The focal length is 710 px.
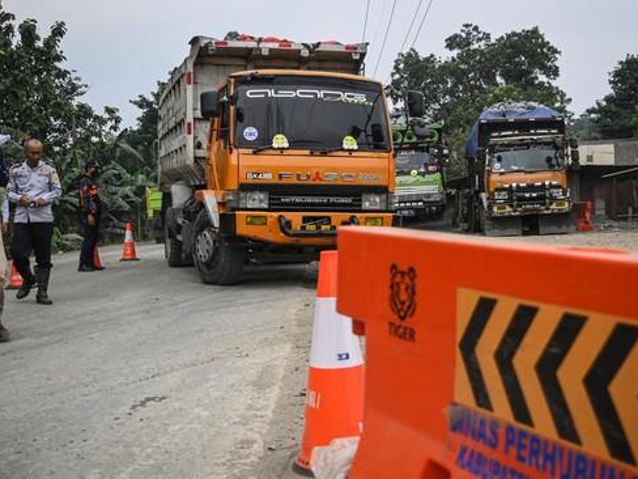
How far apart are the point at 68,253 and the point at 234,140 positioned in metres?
13.3

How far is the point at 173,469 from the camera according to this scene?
10.9 feet

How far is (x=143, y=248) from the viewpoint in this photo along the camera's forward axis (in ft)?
73.3

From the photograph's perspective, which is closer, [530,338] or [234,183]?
[530,338]

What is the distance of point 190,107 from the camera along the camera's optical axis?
11.0m

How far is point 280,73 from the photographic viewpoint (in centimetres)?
925

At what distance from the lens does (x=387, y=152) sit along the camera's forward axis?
934cm

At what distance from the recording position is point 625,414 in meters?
1.54

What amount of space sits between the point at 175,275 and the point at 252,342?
19.3 ft

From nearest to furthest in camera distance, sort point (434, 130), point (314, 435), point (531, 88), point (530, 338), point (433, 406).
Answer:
point (530, 338) → point (433, 406) → point (314, 435) → point (434, 130) → point (531, 88)

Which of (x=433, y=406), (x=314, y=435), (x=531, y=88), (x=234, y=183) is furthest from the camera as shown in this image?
(x=531, y=88)

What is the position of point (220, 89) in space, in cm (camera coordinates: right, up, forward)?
(-133, 202, 967)

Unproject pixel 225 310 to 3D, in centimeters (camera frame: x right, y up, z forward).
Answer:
(-101, -77, 777)

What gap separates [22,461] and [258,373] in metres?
1.85

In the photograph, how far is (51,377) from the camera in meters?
5.11

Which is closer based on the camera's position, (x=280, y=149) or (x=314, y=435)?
(x=314, y=435)

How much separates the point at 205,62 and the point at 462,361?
973cm

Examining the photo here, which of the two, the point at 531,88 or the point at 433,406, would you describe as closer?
the point at 433,406

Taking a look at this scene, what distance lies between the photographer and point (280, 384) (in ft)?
15.6

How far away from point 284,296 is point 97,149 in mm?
20636

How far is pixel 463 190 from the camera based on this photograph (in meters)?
28.5

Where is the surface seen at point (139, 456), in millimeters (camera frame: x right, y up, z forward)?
(-877, -1056, 3507)

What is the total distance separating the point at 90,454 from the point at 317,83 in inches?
261
